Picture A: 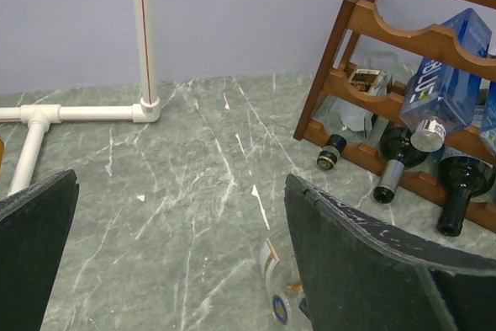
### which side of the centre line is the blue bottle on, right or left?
Right

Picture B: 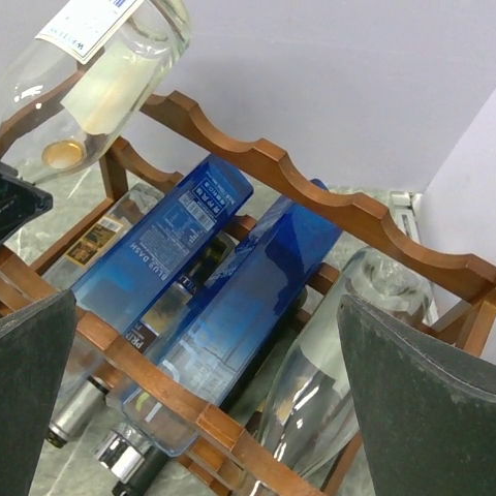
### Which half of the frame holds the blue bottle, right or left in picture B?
Left

